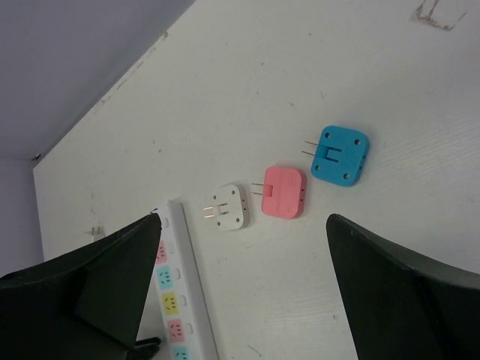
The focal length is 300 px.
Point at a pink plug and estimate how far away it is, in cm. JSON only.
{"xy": [283, 184], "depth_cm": 37.7}
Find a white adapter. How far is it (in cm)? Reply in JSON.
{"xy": [229, 208], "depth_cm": 42.6}
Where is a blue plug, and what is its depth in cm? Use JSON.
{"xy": [342, 148], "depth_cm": 33.5}
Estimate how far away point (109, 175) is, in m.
0.639
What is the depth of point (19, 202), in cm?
86.1
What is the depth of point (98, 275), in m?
0.087
